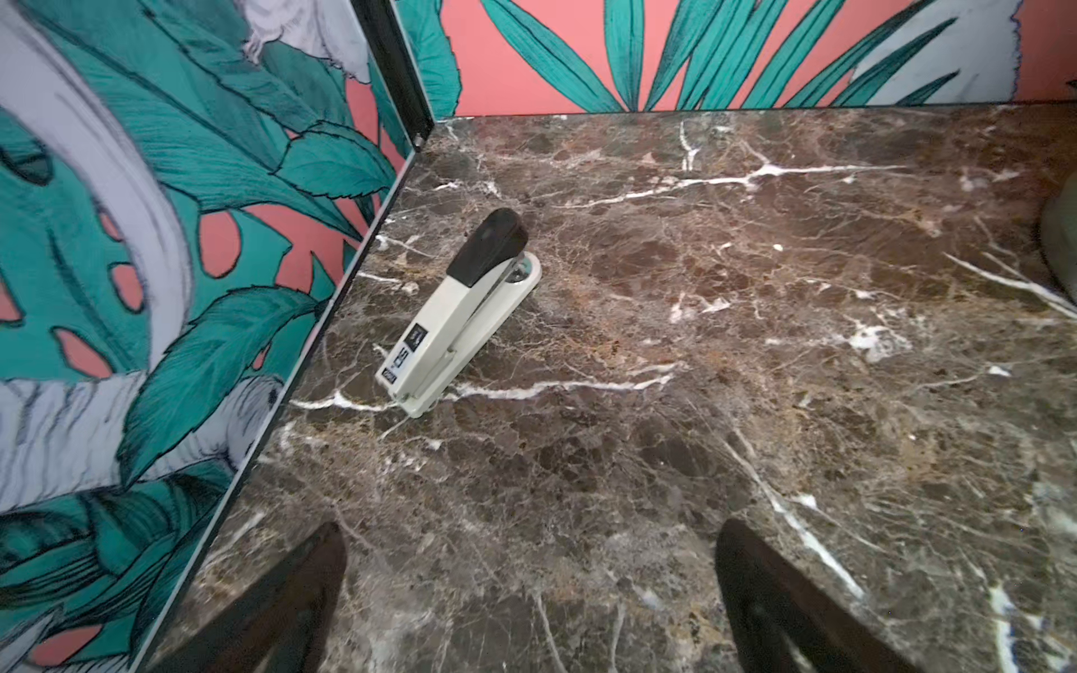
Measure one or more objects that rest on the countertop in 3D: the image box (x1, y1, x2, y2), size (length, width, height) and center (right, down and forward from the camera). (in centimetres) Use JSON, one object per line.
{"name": "white and black stapler", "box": [375, 208, 541, 418], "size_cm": [14.8, 2.9, 5.9], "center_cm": [-5.3, -1.8, 27.1]}

